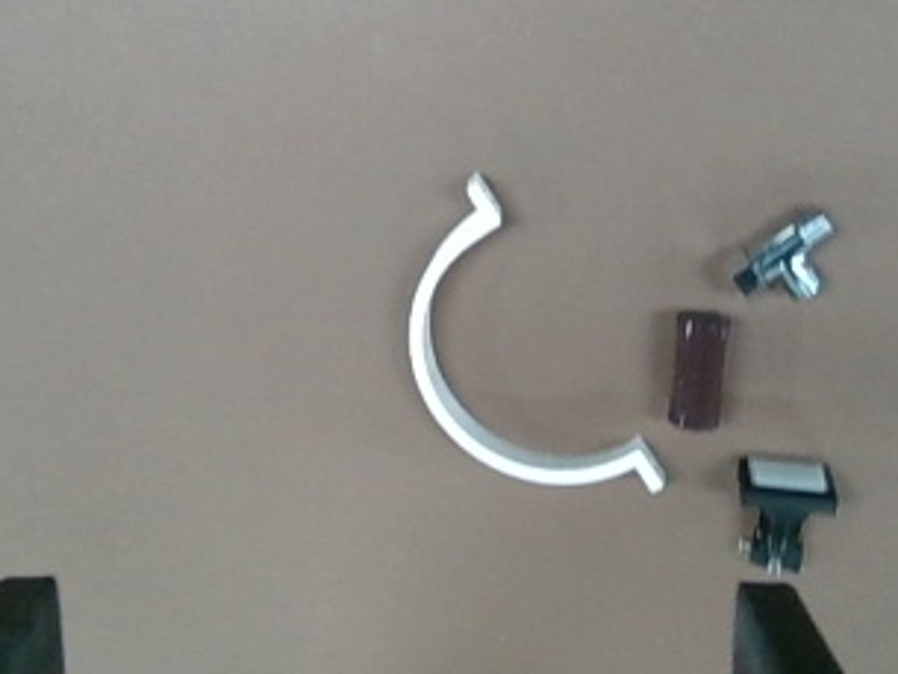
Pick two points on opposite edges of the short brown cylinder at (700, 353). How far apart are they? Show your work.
Physical size ≈ 6.4 cm
Endpoints: (693, 429), (705, 312)
Size in pixels = sqrt((705 - 693)^2 + (429 - 312)^2) = 118 px
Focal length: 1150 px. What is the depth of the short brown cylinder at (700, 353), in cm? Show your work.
Depth = focal length * physical size / size in pixels = 1150 * 6.4 / 118 = 62.4 cm
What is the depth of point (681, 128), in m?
0.612
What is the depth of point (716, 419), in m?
0.616
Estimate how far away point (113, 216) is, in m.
0.665
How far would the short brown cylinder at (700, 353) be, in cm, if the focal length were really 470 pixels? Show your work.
Depth = focal length * physical size / size in pixels = 470 * 6.4 / 118 = 25.5 cm
